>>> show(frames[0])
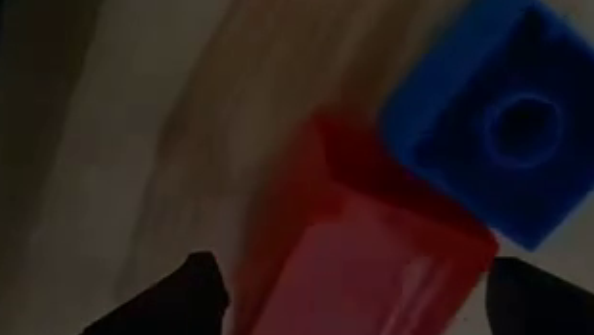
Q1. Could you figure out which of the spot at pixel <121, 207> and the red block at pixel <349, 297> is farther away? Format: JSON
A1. {"answer": "spot at pixel <121, 207>"}

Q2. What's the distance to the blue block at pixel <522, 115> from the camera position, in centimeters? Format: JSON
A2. {"answer_cm": 9.6}

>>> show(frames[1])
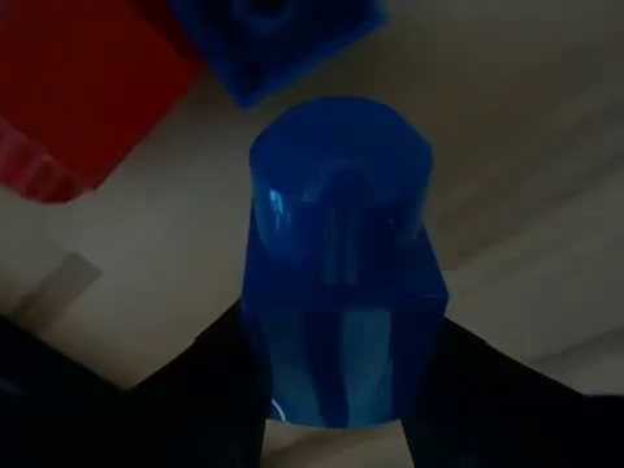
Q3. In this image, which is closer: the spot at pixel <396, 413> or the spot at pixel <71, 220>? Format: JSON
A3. {"answer": "spot at pixel <396, 413>"}

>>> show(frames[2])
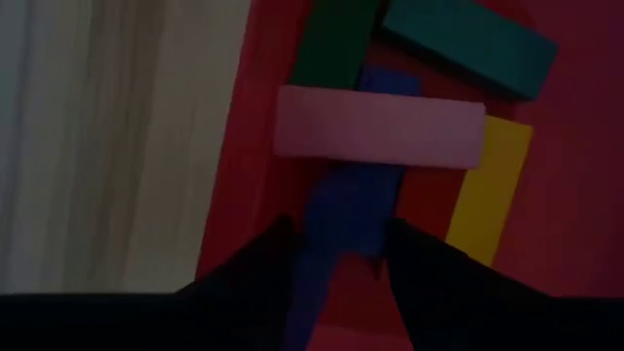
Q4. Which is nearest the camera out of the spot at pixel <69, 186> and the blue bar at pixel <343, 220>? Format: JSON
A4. {"answer": "blue bar at pixel <343, 220>"}

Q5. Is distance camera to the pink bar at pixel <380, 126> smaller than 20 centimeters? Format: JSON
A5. {"answer": true}

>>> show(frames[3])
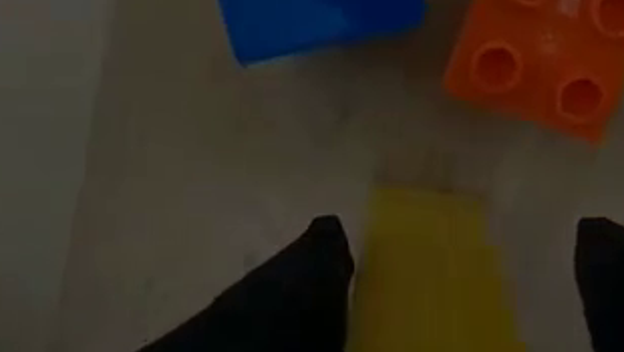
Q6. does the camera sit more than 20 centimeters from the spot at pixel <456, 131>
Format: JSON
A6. {"answer": false}

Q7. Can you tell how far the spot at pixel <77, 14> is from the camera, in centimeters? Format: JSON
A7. {"answer_cm": 14.1}

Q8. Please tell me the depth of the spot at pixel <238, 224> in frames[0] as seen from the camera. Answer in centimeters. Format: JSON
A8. {"answer_cm": 12.6}

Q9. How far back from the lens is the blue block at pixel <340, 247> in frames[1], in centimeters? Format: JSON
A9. {"answer_cm": 6.3}

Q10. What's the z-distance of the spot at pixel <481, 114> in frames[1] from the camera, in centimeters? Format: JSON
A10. {"answer_cm": 10.5}

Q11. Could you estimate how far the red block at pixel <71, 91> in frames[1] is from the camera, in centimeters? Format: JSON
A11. {"answer_cm": 7.4}

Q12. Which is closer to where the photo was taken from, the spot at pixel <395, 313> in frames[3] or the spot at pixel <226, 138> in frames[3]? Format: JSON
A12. {"answer": "spot at pixel <395, 313> in frames[3]"}

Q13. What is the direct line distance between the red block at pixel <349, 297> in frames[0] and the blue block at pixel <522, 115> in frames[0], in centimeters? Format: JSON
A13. {"answer_cm": 3.9}

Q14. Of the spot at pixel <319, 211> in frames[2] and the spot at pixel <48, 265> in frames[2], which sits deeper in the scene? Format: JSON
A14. {"answer": "spot at pixel <48, 265> in frames[2]"}

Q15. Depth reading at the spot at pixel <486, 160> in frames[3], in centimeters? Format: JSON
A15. {"answer_cm": 13.7}

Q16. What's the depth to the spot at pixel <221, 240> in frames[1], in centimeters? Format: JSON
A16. {"answer_cm": 13.2}

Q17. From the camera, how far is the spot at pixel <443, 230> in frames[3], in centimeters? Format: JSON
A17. {"answer_cm": 12.4}

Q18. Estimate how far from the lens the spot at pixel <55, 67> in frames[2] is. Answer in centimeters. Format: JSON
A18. {"answer_cm": 12.8}

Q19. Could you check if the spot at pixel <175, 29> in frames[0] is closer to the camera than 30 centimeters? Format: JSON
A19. {"answer": true}

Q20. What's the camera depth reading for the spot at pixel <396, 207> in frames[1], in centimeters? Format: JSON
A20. {"answer_cm": 6.1}

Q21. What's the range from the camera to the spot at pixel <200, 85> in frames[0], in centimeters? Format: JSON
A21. {"answer_cm": 11.4}

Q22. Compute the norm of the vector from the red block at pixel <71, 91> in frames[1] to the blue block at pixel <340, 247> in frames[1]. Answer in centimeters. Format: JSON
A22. {"answer_cm": 5.6}

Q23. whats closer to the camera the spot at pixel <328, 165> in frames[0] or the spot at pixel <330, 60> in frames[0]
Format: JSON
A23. {"answer": "spot at pixel <328, 165> in frames[0]"}

